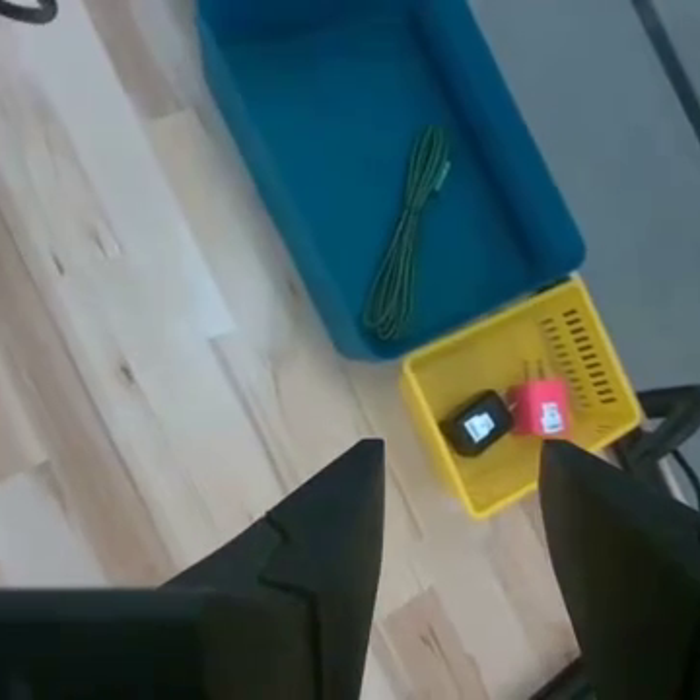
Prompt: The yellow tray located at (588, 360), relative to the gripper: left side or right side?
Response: right

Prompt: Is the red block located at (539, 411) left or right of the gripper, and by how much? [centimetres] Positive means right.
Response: 8.2

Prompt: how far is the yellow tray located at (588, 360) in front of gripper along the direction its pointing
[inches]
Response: 13.4

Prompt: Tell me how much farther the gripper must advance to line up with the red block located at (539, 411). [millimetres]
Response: 310

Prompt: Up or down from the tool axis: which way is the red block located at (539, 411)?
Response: down

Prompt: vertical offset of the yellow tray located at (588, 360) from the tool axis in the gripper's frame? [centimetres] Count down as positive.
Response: 11.2

